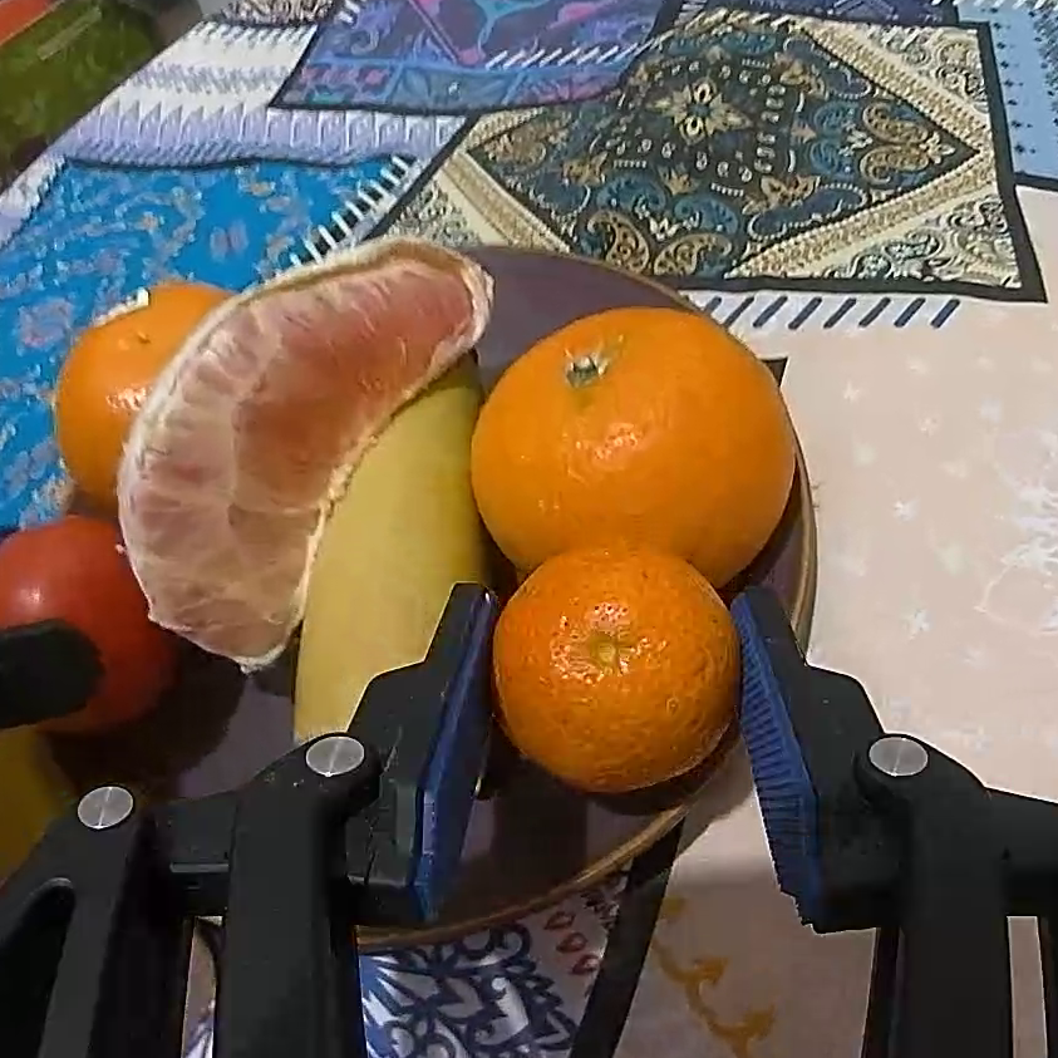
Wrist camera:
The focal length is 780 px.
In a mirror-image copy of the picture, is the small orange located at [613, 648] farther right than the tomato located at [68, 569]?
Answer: no
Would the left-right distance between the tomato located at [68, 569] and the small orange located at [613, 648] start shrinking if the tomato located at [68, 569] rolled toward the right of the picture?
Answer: yes
